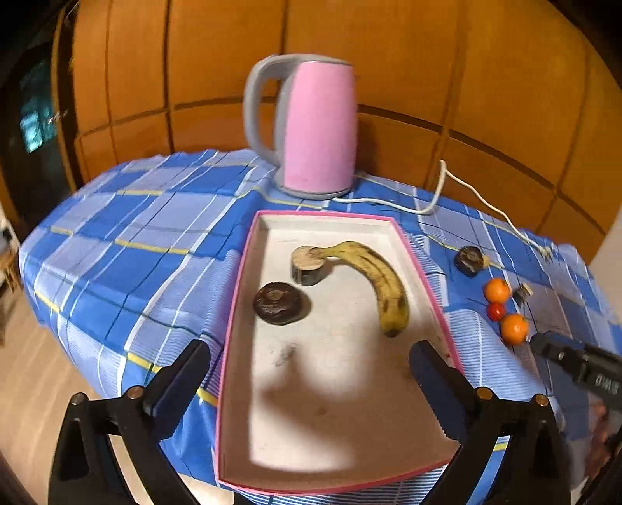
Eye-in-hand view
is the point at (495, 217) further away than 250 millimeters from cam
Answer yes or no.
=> yes
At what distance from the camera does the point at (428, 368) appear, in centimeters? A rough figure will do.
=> 8 centimeters
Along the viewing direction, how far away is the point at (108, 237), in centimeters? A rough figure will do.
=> 30 centimeters
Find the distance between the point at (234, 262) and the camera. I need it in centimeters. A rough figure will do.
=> 24 centimeters
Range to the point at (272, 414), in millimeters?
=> 153 millimeters
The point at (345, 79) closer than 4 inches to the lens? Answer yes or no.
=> no
